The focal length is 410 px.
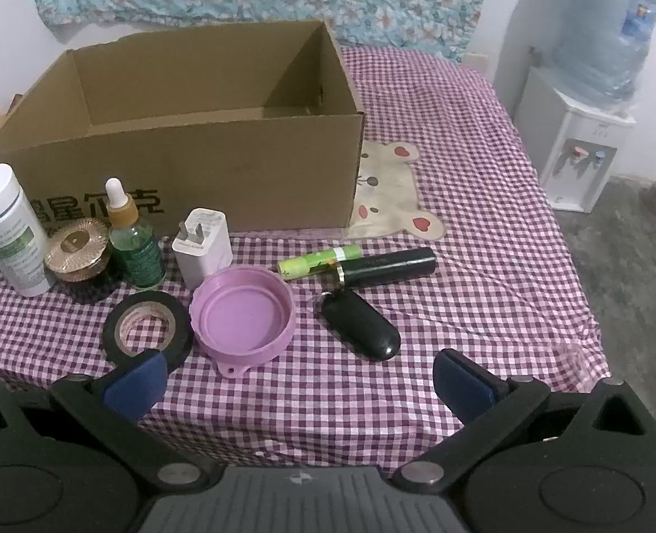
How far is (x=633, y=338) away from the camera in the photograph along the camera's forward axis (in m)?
0.847

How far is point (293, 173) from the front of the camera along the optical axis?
0.965ft

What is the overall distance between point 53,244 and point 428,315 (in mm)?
287

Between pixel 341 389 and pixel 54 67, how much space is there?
0.418 meters

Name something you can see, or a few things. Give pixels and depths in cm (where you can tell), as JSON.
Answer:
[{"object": "green dropper bottle", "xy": [134, 240], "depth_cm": 26.0}, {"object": "white charger plug", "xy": [203, 247], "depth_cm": 26.7}, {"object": "white pill bottle", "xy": [4, 229], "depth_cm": 22.7}, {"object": "table", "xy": [500, 229], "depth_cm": 35.8}, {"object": "water dispenser", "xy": [595, 73]}, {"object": "black oval case", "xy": [362, 330], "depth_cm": 27.3}]

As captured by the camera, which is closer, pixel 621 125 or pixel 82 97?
pixel 82 97

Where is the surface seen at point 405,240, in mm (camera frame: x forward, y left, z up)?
(342, -64, 21)

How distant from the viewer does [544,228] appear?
1.189 ft

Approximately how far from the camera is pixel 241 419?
0.791 feet

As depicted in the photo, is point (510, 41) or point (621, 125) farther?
point (510, 41)

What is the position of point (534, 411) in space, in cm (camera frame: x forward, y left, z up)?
(7.4, -4.2, -2.9)

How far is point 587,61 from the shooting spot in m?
0.788

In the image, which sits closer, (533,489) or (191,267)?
(533,489)

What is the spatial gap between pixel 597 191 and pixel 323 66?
104.3 cm

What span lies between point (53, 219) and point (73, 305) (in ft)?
0.255

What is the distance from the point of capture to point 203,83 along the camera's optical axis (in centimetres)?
42.9

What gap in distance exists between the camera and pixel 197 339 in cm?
25.4

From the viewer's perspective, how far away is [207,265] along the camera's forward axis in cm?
27.4
